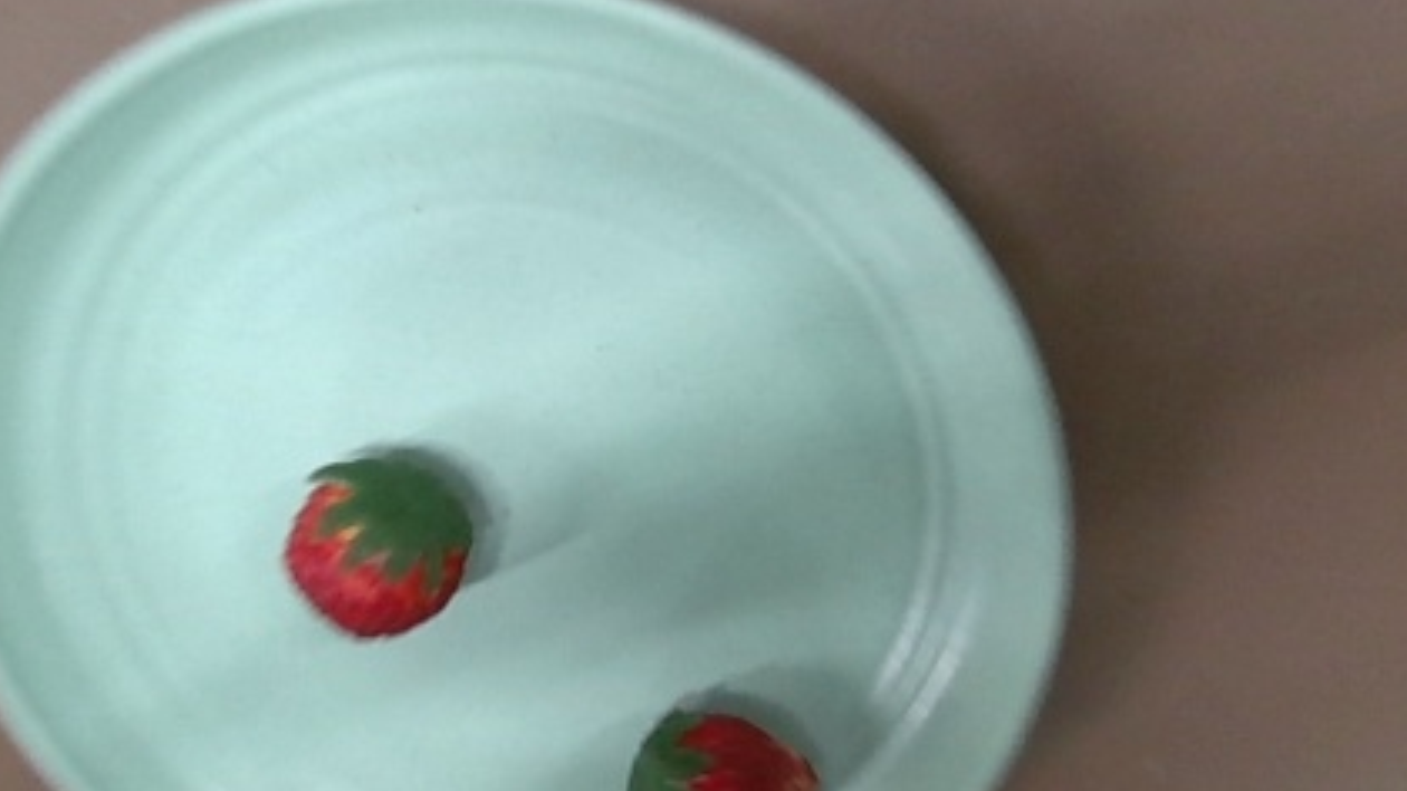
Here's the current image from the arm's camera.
What width must the gripper clear to close on the small red strawberry at (380, 541) in mm? Leave out the unit. Answer: 29
So how far away from us is the plate in this picture in mm? Leave out the unit. Answer: 224
What's the z-distance of the small red strawberry at (380, 541) from the camera in mm? Leave out the unit. Answer: 221
